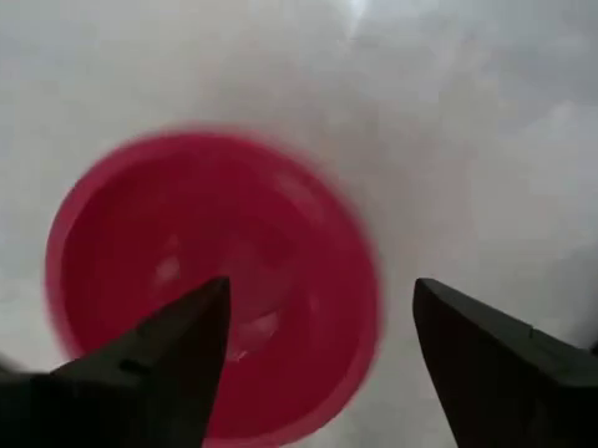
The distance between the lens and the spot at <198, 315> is 0.079 meters.
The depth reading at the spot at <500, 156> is 0.129 meters.
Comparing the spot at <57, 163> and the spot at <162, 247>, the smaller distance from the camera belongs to the spot at <162, 247>.
